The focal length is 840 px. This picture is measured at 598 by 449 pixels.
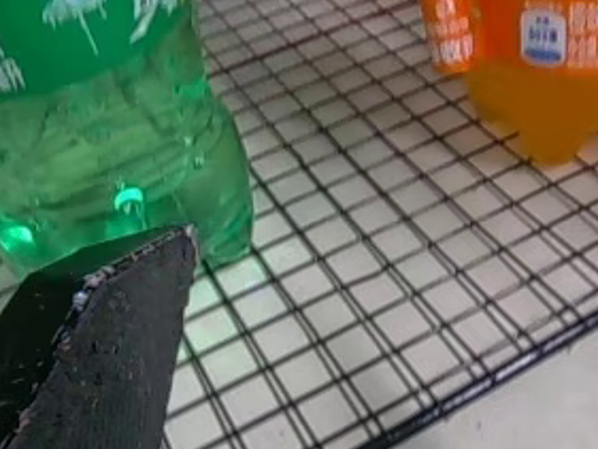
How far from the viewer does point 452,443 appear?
0.164 m

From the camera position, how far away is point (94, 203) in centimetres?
18.6

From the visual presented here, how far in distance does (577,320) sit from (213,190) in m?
0.090

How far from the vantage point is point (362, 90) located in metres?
0.269

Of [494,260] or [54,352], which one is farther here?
[494,260]

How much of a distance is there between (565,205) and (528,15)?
0.169 ft

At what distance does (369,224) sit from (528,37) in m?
0.064

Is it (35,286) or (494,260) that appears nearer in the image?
(35,286)

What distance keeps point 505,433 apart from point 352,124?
12.0cm

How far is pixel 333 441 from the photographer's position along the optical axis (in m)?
0.171

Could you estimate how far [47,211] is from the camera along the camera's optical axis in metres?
0.188

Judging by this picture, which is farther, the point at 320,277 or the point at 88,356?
the point at 320,277

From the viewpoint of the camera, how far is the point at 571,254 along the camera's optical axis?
198mm

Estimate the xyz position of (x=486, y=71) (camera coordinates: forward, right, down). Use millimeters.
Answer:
(212, 48, -40)

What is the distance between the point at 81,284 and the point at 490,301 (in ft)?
0.429

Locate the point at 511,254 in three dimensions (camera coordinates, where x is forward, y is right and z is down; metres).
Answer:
(0.203, 0.052, 0.007)

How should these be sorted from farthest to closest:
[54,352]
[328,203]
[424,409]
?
[328,203] → [424,409] → [54,352]

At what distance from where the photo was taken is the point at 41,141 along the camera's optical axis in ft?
0.566

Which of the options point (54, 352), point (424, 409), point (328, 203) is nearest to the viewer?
point (54, 352)

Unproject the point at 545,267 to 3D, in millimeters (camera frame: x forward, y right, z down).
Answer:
(197, 59, 10)

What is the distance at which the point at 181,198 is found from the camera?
0.649ft

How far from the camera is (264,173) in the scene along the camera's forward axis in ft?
0.811
